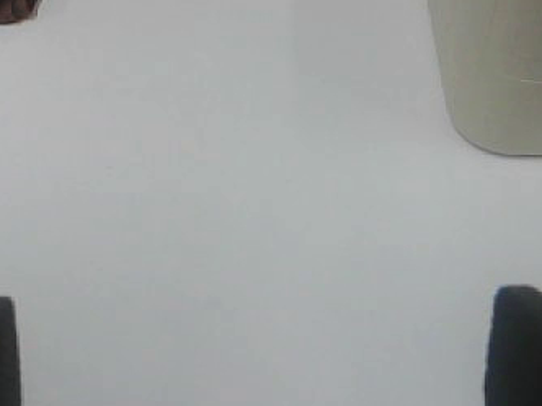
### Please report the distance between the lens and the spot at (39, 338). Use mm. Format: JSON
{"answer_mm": 380}

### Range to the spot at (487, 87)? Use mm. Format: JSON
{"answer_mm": 402}

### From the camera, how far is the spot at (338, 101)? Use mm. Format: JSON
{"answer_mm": 463}

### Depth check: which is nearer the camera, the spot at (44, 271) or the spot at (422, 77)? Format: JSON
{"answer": "spot at (44, 271)"}

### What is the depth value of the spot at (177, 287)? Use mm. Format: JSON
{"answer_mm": 394}

